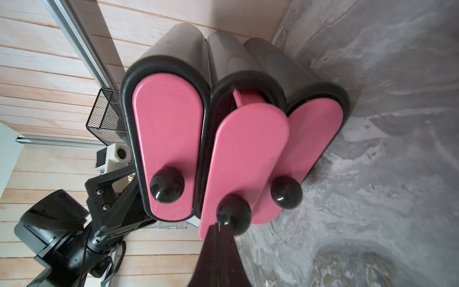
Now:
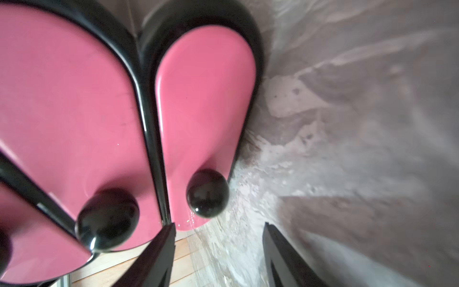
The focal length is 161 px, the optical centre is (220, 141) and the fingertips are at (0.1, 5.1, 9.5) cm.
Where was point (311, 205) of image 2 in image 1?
[370, 198]
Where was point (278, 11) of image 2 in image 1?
[359, 81]
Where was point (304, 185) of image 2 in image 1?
[366, 185]
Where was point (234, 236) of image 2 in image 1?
[290, 236]
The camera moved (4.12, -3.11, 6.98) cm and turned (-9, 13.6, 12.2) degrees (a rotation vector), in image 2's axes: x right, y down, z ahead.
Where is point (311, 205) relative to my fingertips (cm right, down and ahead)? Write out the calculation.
In image 1: (370, 198)
Lens distortion: small
With the camera's turn undone = (370, 198) rotated by (9, -13.6, -12.2) degrees = (312, 141)
Shift in y = 141 - 205 = -64 px
Pixels from centre = 141 - 141 = 0 px
Depth = (focal length * move down - pixels from centre * move ahead) / shift = (161 * (-3.11) - 0 * 6.98) / (-64) = (-500.71 - 0) / (-64) = -500.71 / (-64) = 7.8 cm
Right of the camera ~ 4.5 cm
Down from the camera ~ 2.9 cm
From the fingertips = (right, down, depth) - fingertips = (4.5, 2.9, 7.8) - (0.1, 5.1, 9.5) = (4.4, -2.2, -1.7) cm
Between the fingers? no
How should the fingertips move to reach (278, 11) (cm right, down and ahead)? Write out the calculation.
In image 1: (359, 81)
Lens distortion: small
With the camera's turn undone = (359, 81) rotated by (9, -13.6, -12.2) degrees = (295, 39)
Shift in y = 39 - 11 = 28 px
Pixels from centre = 39 - 141 = -102 px
Depth = (focal length * move down - pixels from centre * move ahead) / shift = (161 * (-3.11) - (-102) * 6.98) / 28 = (-500.71 - (-711.96)) / 28 = 211.25 / 28 = 7.5 cm
Right of the camera ~ 2.8 cm
Down from the camera ~ -5.7 cm
From the fingertips = (right, down, depth) - fingertips = (2.8, -5.7, 7.5) - (0.1, 5.1, 9.5) = (2.7, -10.8, -2.0) cm
Between the fingers? no
